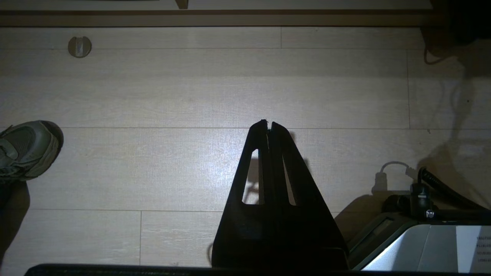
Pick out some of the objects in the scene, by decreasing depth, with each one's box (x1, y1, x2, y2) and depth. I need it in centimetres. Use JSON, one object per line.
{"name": "round brown disc", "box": [68, 36, 92, 58], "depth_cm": 61.4}
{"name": "grey shoe", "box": [0, 121, 63, 208], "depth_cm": 55.4}

